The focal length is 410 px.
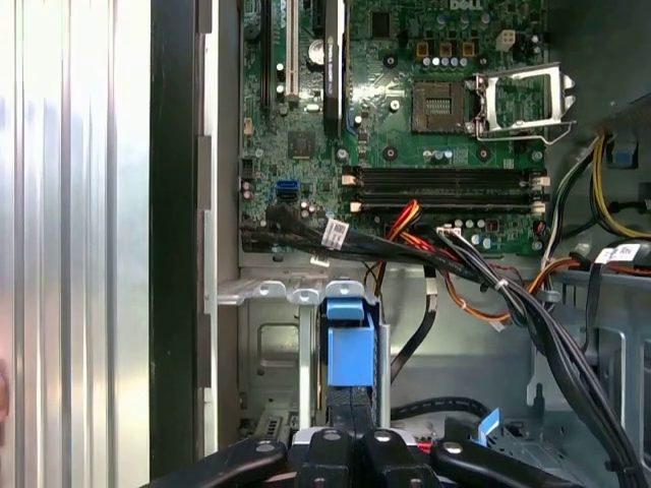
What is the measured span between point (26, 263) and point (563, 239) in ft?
1.476

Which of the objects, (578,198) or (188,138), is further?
(578,198)

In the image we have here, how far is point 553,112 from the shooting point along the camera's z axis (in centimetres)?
29.9

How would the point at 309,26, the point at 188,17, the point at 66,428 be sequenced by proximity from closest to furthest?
1. the point at 188,17
2. the point at 309,26
3. the point at 66,428

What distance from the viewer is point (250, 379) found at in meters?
0.335

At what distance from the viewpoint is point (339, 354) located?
0.599 feet

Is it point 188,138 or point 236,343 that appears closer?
point 188,138

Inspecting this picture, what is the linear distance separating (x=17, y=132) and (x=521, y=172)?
41.7 centimetres

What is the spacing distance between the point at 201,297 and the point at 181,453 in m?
0.065

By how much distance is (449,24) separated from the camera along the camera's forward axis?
32.3 centimetres

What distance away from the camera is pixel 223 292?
20.1 centimetres

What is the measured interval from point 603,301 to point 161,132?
27.1cm

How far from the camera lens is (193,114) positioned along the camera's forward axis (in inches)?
6.58

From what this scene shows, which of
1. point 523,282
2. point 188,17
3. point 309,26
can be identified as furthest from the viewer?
point 309,26

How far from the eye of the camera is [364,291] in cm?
18.4

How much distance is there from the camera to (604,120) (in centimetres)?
27.1

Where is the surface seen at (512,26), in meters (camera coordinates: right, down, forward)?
(0.153, -0.179, 0.323)

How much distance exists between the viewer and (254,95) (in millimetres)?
324

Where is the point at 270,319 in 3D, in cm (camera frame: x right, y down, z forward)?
(-4.4, 6.0, 33.7)

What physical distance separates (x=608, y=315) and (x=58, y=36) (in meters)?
0.467

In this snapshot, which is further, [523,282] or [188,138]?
[523,282]

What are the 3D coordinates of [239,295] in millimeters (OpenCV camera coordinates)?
(-39, 22, 190)

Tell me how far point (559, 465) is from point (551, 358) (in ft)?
0.376
